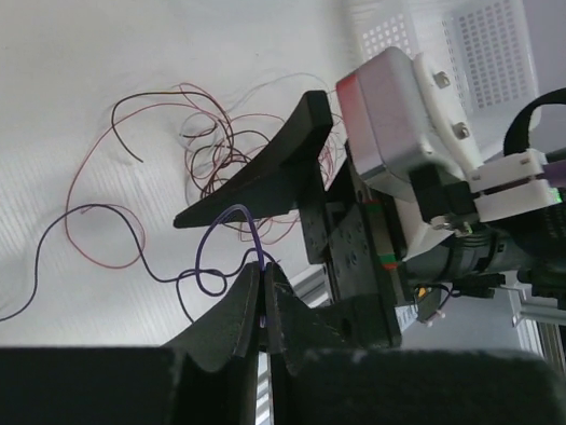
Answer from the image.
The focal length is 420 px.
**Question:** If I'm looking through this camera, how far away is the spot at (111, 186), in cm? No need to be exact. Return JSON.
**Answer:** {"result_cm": 39}

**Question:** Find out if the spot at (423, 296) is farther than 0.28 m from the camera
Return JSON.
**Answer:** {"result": true}

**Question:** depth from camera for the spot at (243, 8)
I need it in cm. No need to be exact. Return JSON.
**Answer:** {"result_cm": 49}

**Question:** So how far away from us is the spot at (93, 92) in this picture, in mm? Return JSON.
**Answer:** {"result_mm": 380}

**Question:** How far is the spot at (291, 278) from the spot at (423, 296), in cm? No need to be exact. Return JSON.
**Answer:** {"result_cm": 27}

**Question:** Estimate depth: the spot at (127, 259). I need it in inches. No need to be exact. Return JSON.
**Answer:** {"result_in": 15}

